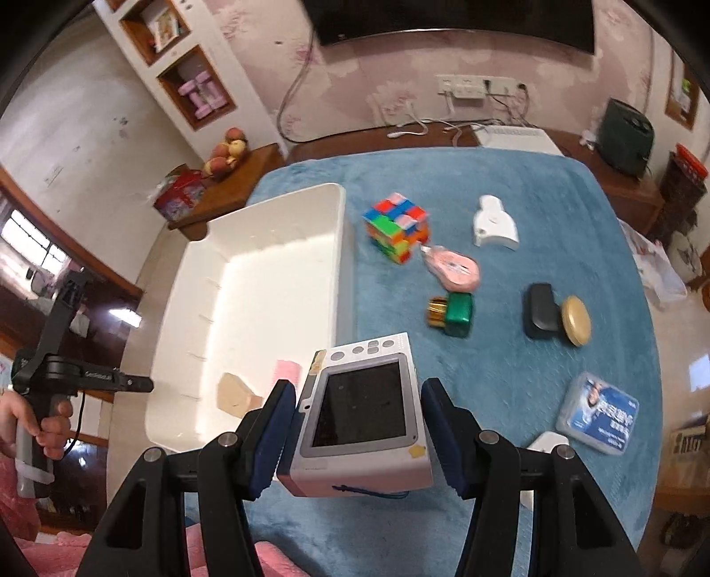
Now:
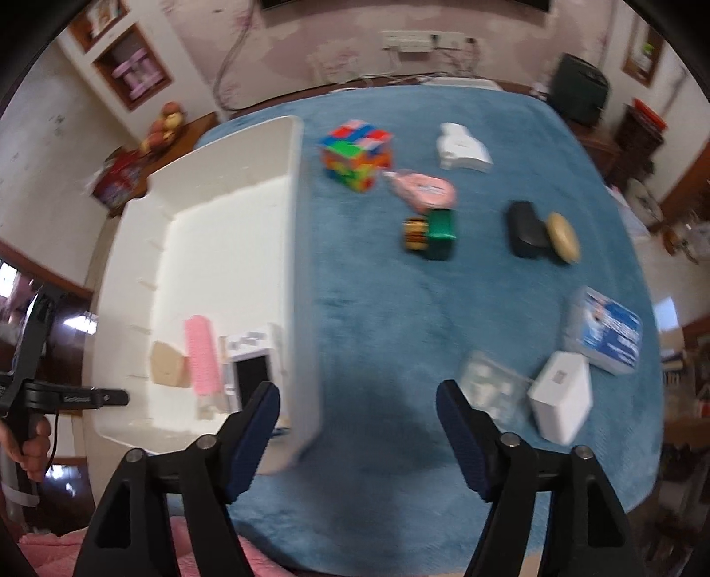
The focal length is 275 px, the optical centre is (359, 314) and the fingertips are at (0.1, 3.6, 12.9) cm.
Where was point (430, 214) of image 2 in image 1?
[450, 296]
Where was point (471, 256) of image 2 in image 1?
[486, 335]
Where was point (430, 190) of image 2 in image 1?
[458, 270]
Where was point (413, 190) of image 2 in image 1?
[443, 268]
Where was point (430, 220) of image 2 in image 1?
[449, 303]
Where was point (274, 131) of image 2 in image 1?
[323, 196]
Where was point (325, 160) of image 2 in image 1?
[369, 230]
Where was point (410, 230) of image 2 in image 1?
[432, 309]
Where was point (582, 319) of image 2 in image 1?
[577, 403]
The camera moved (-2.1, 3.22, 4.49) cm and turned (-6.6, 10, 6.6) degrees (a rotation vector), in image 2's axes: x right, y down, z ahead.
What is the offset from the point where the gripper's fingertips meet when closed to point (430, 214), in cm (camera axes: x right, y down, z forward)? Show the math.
Match in image 1: (450, 296)
Lens distortion: too large to triangulate
Depth by eye ~ 22.0 cm
Right of the camera ~ 6.2 cm
Down from the camera ~ -8.6 cm
From the fingertips = (right, down, depth) - fingertips = (6.2, -8.6, 22.0) - (0.1, 3.6, 12.9) = (6.1, -12.2, 9.1) cm
Between the fingers? no
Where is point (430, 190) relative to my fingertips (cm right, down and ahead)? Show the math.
Match in image 1: (458, 270)
Lens distortion: too large to triangulate
Depth by eye ~ 24.8 cm
Right of the camera ~ 7.2 cm
Down from the camera ~ -12.4 cm
From the fingertips = (right, down, depth) - fingertips = (7.2, -12.4, 24.8) - (0.1, 3.6, 12.9) = (7.1, -16.0, 11.9) cm
Between the fingers? no
